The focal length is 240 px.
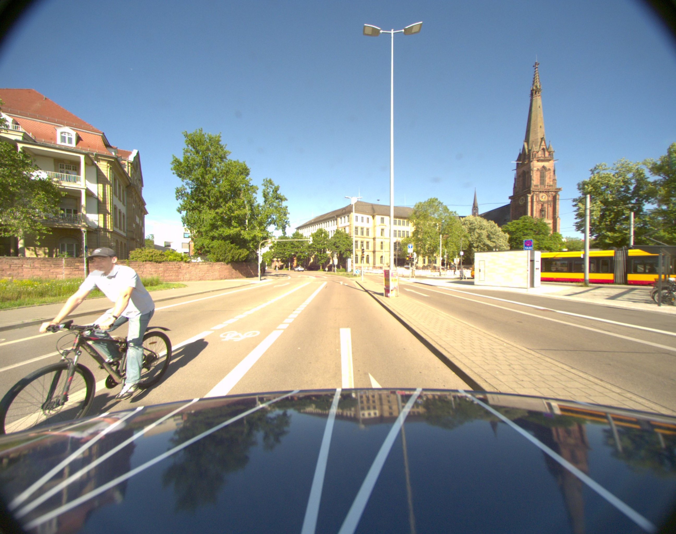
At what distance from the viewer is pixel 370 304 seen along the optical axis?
10.3 m

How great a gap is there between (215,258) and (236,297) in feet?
61.0

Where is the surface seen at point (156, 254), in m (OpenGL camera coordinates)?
(-18.41, 1.47, -23.86)

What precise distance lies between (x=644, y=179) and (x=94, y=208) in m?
82.3

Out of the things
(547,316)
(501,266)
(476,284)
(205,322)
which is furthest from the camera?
(476,284)

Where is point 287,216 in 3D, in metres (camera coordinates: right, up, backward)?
(-8.41, 8.74, -38.65)

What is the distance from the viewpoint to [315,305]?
416 inches

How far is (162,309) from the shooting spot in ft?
34.1

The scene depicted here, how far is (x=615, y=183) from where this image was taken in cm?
3968

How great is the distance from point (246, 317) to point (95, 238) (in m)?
34.4

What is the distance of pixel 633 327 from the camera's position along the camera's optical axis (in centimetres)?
680

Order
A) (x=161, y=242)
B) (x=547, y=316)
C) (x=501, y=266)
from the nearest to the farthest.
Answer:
(x=547, y=316) < (x=501, y=266) < (x=161, y=242)

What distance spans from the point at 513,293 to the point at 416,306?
967cm

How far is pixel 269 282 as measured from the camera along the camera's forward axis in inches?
1141

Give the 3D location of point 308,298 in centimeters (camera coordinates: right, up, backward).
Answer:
(-173, -161, -1337)

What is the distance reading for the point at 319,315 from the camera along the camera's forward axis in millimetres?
8401

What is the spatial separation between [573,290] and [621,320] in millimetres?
11689

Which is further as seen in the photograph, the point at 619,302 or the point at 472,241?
the point at 472,241

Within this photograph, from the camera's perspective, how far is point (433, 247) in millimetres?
67833

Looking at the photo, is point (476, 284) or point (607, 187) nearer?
point (476, 284)

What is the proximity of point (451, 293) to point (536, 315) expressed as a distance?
677 centimetres

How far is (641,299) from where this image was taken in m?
12.4

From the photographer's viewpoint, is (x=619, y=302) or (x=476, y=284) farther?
(x=476, y=284)
